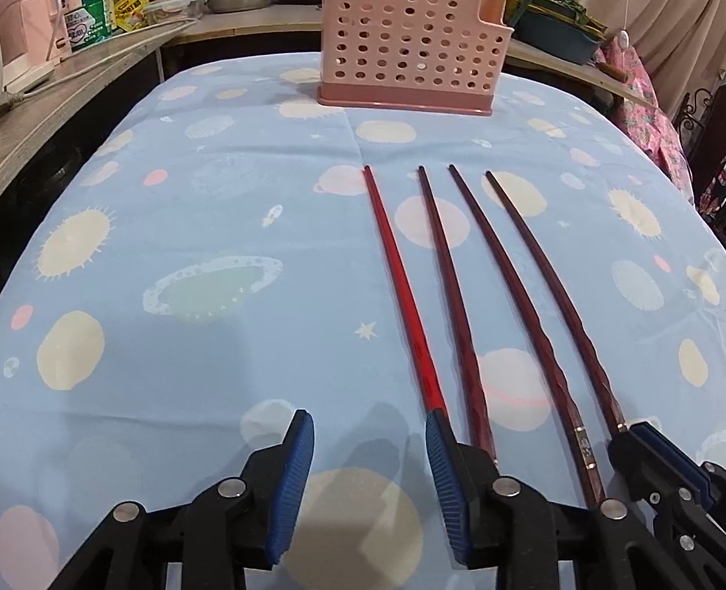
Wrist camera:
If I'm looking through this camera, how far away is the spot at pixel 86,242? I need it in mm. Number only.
191

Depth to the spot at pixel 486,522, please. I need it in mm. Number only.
66

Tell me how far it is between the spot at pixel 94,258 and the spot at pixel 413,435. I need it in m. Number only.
0.210

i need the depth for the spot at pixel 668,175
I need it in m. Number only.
0.751

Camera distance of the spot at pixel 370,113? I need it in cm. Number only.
31.3

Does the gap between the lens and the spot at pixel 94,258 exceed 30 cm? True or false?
False

